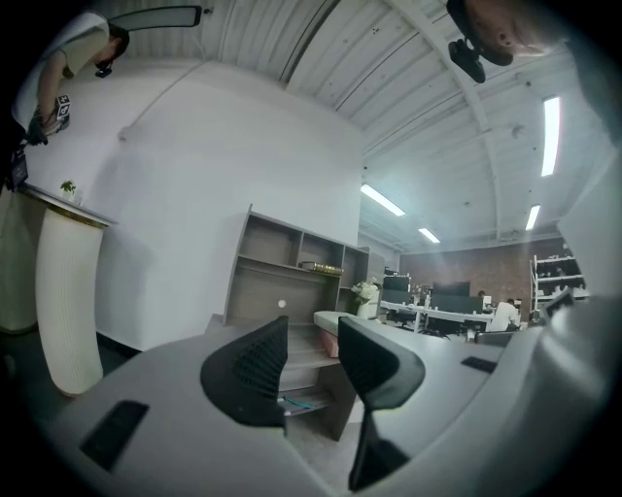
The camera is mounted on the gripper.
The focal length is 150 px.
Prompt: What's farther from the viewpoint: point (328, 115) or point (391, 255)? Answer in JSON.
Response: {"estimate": "point (391, 255)"}

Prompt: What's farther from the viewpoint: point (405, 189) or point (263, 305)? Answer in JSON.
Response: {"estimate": "point (405, 189)"}

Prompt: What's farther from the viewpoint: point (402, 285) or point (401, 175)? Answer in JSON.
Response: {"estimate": "point (402, 285)"}

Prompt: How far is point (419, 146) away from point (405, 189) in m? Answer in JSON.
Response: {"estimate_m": 1.07}

